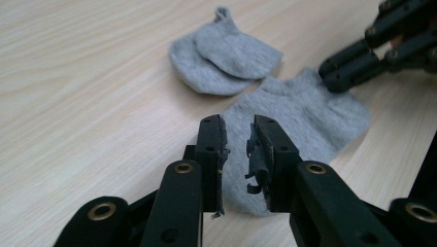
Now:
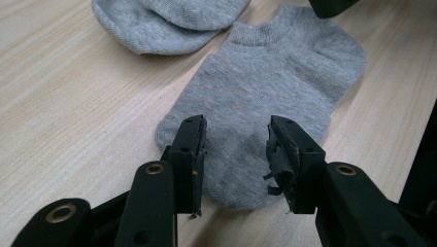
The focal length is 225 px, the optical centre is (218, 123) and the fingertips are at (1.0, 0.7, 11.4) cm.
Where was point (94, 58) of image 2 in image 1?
[161, 90]
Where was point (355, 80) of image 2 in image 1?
[355, 137]
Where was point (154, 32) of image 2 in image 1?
[208, 75]
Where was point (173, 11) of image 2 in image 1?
[225, 62]
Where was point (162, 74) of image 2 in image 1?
[211, 109]
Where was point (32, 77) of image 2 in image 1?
[115, 100]
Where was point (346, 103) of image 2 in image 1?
[348, 155]
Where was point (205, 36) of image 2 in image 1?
[247, 83]
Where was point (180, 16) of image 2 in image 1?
[230, 67]
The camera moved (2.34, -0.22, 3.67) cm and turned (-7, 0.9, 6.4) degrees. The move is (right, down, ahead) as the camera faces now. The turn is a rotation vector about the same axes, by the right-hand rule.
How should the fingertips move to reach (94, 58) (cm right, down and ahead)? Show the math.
Same point in image 1: (161, 90)
Lens distortion: small
Without the rotation = (161, 90) rotated by (7, -0.9, -6.4) degrees = (151, 68)
Disparity in x = 151 - 94 = 57 px
Pixels from centre = 151 - 218 = -67 px
Depth = (focal length * move right - pixels from centre * move ahead) / disparity = (225 * 2.34 - (-67) * 3.67) / 57 = (526.5 - (-245.89)) / 57 = 772.39 / 57 = 13.6 cm
Right of the camera = (x - centre x) * depth / focal length = (94 - 218) * 13.6 / 225 = -7.5 cm
Down from the camera = (y - centre y) * depth / focal length = (58 - 123) * 13.6 / 225 = -3.9 cm
From the fingertips = (right, down, depth) - fingertips = (-7.5, -3.9, 13.6) - (1.0, 0.7, 11.4) = (-8.5, -4.6, 2.2) cm
Between the fingers? no
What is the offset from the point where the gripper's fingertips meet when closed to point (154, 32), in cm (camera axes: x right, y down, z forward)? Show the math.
Same point in image 1: (208, 75)
Lens distortion: small
Without the rotation = (208, 75) rotated by (7, -0.9, -6.4) degrees = (197, 47)
Disparity in x = 197 - 154 = 43 px
Pixels from centre = 197 - 218 = -21 px
Depth = (focal length * move right - pixels from centre * move ahead) / disparity = (225 * 2.34 - (-21) * 3.67) / 43 = (526.5 - (-77.07)) / 43 = 603.57 / 43 = 14.0 cm
Right of the camera = (x - centre x) * depth / focal length = (154 - 218) * 14.0 / 225 = -4.0 cm
Down from the camera = (y - centre y) * depth / focal length = (32 - 123) * 14.0 / 225 = -5.7 cm
From the fingertips = (right, down, depth) - fingertips = (-4.0, -5.7, 14.0) - (1.0, 0.7, 11.4) = (-5.0, -6.4, 2.6) cm
Between the fingers? no
